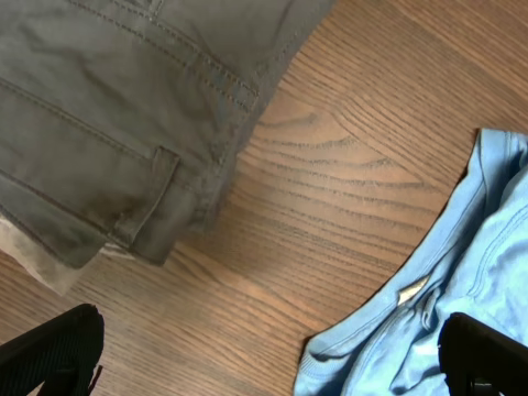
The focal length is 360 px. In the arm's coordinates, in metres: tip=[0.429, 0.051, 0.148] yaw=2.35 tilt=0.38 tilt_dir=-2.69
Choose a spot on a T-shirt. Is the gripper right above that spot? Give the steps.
T-shirt: at (510, 263)
Where the gripper would land: (243, 224)
Error right in the image ≈ 0.190 m
Error up in the image ≈ -0.026 m
Image right, in the arm's axes = (cos(yaw), sin(yaw)) = (cos(2.35), sin(2.35)) = (-0.703, 0.711)
Image up, in the arm's axes = (-sin(yaw), cos(yaw)) = (-0.711, -0.703)
Move = error right × image right + error up × image up = 0.190 × (-0.703, 0.711) + (-0.026) × (-0.711, -0.703) = (-0.115, 0.153) m
Target = tip + move = (0.429, 0.051) + (-0.115, 0.153) = (0.314, 0.204) m
Length of the move = √((-0.115)² + 0.153²) = 0.191 m
Lined up (within 0.02 m)? 0.191 ≥ 0.02, so no
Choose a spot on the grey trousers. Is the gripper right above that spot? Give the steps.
Grey trousers: at (95, 98)
Where the gripper would land: (243, 224)
Error right in the image ≈ -0.068 m
Error up in the image ≈ 0.070 m
Image right, in the arm's axes = (cos(yaw), sin(yaw)) = (cos(2.35), sin(2.35)) = (-0.703, 0.711)
Image up, in the arm's axes = (-sin(yaw), cos(yaw)) = (-0.711, -0.703)
Move = error right × image right + error up × image up = -0.068 × (-0.703, 0.711) + 0.070 × (-0.711, -0.703) = (-0.002, -0.098) m
Target = tip + move = (0.429, 0.051) + (-0.002, -0.098) = (0.427, -0.047) m
Length of the move = √((-0.002)² + (-0.098)²) = 0.098 m
Lined up (within 0.02 m)? 0.098 ≥ 0.02, so no
